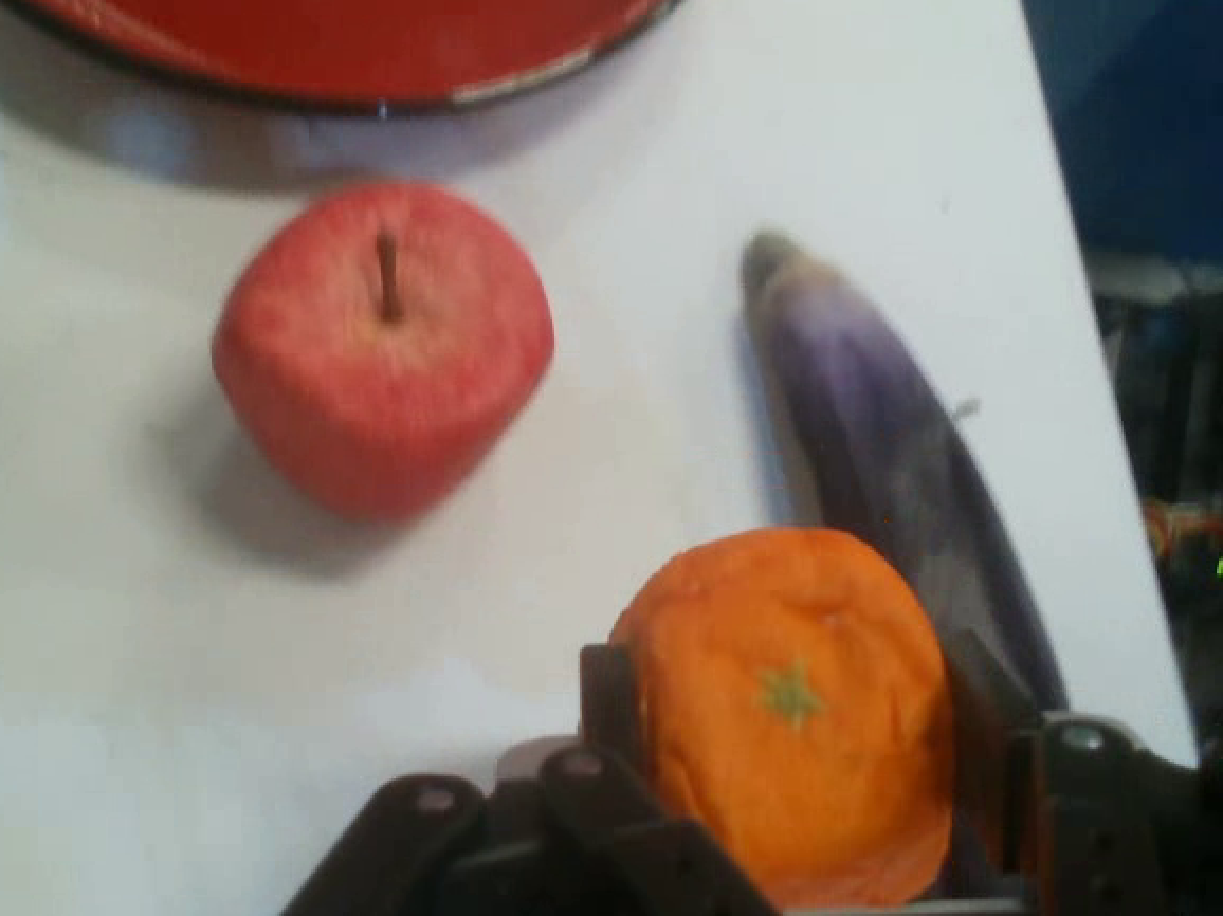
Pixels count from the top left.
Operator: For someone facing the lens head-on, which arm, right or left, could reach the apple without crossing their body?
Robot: right
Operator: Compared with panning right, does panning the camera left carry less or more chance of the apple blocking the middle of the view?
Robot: more
